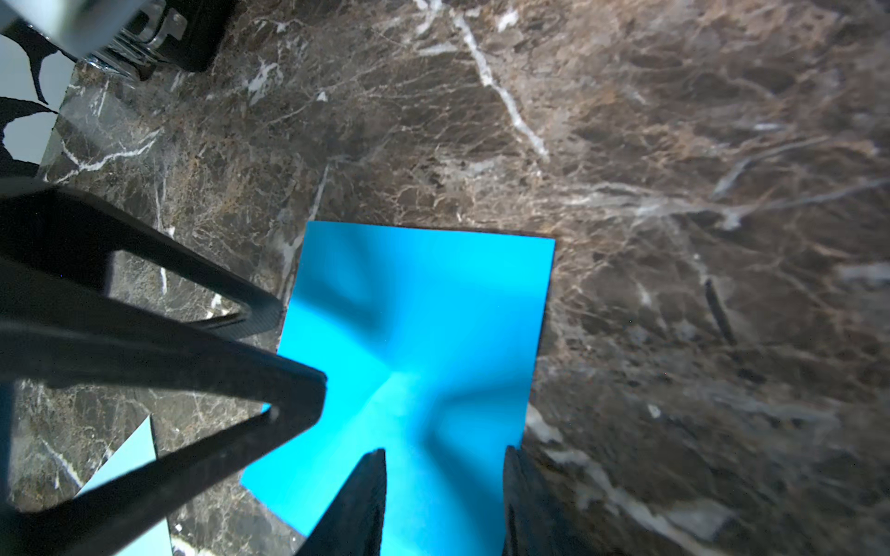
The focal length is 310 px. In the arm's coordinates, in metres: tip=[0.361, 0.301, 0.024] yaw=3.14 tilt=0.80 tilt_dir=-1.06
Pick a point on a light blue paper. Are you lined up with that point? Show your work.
Light blue paper: at (134, 454)
Spot straight below the gripper: (460, 452)
Offset right in the picture ≈ -0.212 m
Offset up in the picture ≈ -0.025 m
Picture right, in the arm's axes = (cos(yaw), sin(yaw)) = (cos(3.14), sin(3.14)) = (-1.000, 0.002)
Picture up, in the arm's axes = (-sin(yaw), cos(yaw)) = (-0.002, -1.000)
Move = offset right × picture right + offset up × picture up = -0.212 × (-1.000, 0.002) + (-0.025) × (-0.002, -1.000) = (0.212, 0.025) m
Goal = tip + move = (0.361, 0.301) + (0.212, 0.025) = (0.573, 0.326) m
Distance to move = √(0.212² + 0.025²) = 0.213 m
Lined up (within 0.02 m)? 0.213 ≥ 0.02, so no
